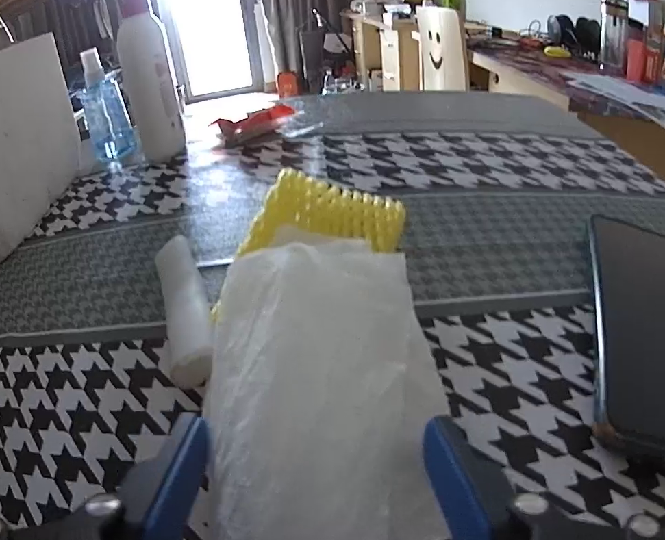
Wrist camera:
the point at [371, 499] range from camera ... 10.0cm
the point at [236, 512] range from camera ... 8.8cm
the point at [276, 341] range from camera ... 12.5cm
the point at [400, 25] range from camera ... 149.6cm
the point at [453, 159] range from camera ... 31.3cm
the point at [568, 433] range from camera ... 12.5cm
